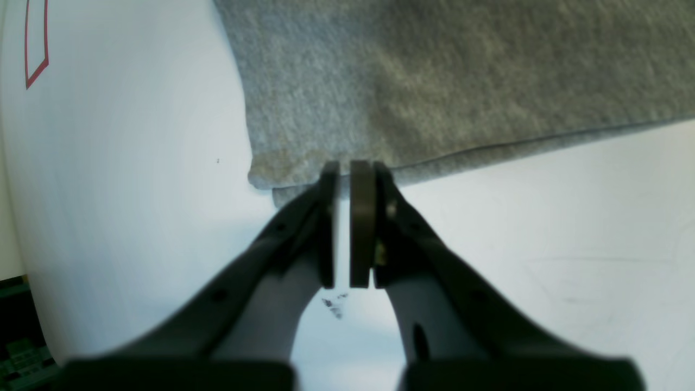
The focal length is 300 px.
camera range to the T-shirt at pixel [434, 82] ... 12.4 cm
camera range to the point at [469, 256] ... 12.8 cm
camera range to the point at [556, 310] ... 11.4 cm
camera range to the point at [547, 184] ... 11.0 cm
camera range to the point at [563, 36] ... 10.0 cm
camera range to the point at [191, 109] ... 20.6 cm
